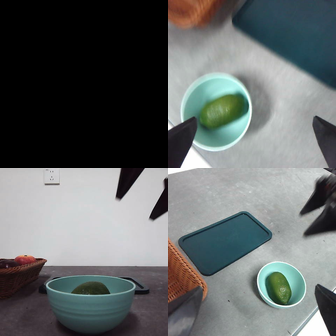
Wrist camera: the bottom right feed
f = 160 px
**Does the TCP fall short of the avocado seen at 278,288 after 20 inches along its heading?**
nope

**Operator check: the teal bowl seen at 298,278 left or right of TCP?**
right

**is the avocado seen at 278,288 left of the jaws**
nope

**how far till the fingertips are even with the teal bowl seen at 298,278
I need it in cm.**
26.0 centimeters

